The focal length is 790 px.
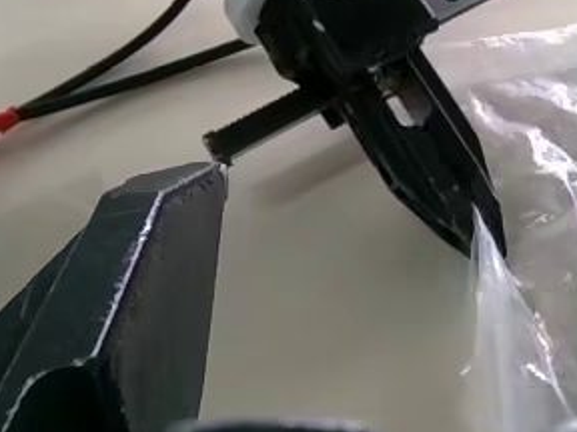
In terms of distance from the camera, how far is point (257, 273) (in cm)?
24.7

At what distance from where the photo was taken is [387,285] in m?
0.232

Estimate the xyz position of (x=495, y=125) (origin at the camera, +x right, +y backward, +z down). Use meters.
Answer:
(0.070, -0.259, -0.031)

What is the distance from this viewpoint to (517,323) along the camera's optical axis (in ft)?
0.693

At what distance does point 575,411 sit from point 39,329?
6.26 inches

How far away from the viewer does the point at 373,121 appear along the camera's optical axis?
9.24 inches

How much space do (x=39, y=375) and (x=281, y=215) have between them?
19.9 centimetres

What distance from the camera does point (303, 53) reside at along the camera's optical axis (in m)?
0.236

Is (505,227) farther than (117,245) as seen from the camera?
Yes

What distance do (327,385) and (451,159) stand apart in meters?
0.076

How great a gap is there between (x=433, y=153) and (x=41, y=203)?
0.143 meters

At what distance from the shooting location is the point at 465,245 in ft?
0.759

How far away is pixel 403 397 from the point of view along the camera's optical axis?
0.681 feet

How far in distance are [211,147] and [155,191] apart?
7.17 inches

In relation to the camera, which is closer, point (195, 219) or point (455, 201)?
point (195, 219)

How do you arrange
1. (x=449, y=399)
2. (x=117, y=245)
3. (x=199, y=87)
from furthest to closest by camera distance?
1. (x=199, y=87)
2. (x=449, y=399)
3. (x=117, y=245)

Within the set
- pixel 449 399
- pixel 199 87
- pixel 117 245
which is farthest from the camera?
pixel 199 87

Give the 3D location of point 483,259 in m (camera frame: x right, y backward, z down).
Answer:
(0.057, -0.228, 0.012)

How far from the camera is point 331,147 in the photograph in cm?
27.4

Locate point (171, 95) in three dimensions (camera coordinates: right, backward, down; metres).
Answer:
(-0.045, -0.312, -0.048)

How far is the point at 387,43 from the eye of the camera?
0.219 m

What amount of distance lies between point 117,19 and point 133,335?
30.4cm

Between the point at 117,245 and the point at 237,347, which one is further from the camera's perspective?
the point at 237,347
